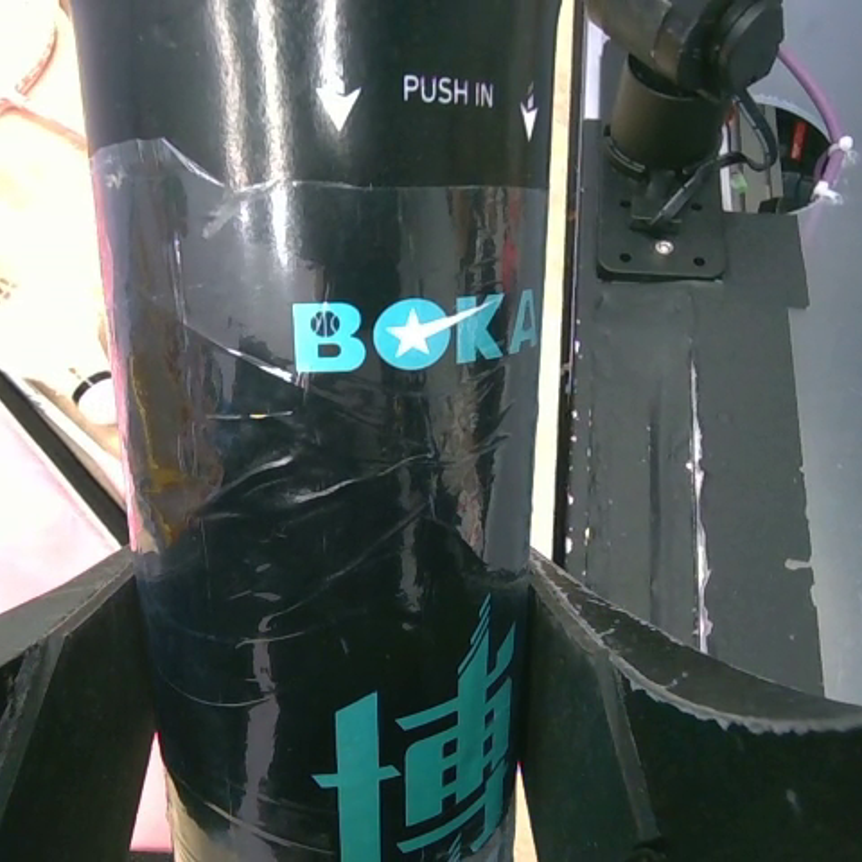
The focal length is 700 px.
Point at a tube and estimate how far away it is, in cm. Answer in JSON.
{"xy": [320, 171], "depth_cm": 7.4}
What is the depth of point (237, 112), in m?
0.073
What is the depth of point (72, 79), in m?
0.531
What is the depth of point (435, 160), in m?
0.076
